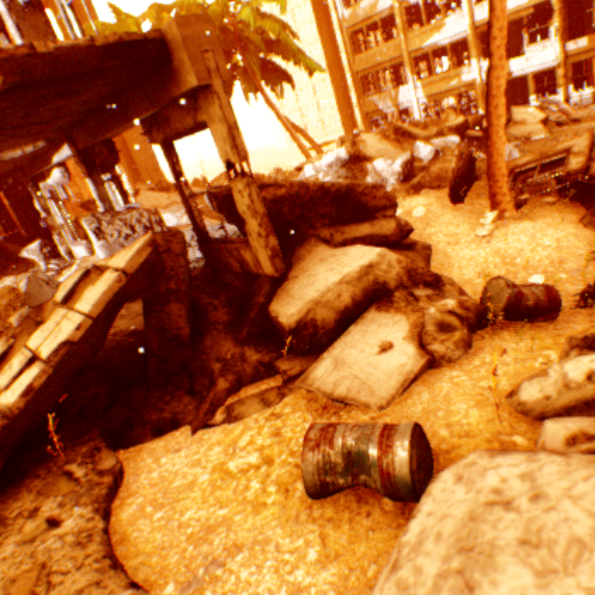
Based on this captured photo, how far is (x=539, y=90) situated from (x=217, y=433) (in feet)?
124

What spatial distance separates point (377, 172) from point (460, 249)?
7.96 meters

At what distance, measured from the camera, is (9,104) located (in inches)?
203

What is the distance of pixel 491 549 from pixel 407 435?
39.7 inches

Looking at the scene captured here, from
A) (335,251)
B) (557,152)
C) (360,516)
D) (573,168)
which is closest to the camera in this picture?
(360,516)

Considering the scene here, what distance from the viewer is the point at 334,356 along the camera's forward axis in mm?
4877

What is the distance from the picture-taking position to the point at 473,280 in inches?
294

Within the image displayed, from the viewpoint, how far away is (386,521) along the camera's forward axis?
2.99 meters

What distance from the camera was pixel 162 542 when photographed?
11.6ft

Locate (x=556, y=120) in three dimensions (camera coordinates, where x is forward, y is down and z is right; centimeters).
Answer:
(2076, -857, 1259)

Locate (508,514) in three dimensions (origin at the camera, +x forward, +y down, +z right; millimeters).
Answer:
(2088, 1058, 1033)

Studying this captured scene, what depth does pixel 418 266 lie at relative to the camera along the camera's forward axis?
5841mm

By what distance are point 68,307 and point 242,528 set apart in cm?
342

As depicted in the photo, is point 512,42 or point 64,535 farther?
point 512,42

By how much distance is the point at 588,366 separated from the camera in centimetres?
325

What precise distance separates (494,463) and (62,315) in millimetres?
4580

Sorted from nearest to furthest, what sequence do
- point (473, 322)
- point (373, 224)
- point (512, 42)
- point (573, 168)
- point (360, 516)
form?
point (360, 516) < point (473, 322) < point (373, 224) < point (573, 168) < point (512, 42)

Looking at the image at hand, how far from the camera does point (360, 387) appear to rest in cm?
441

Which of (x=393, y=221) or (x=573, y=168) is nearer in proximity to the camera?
(x=393, y=221)

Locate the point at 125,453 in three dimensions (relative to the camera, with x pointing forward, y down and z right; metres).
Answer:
(5.22, 1.75, -1.88)

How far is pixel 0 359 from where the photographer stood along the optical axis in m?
5.75

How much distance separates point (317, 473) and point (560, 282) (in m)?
5.56

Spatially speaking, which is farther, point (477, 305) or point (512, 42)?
point (512, 42)
